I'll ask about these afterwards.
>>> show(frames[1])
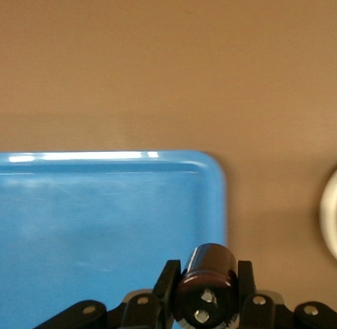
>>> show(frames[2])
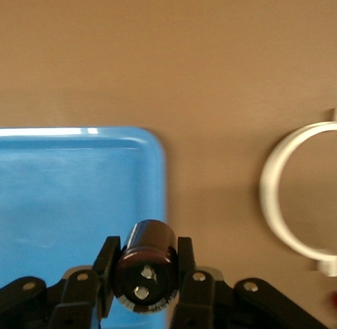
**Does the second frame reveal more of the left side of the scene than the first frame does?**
no

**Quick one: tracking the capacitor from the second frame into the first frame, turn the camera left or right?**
right

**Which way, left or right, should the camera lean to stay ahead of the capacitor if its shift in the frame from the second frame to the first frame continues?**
right

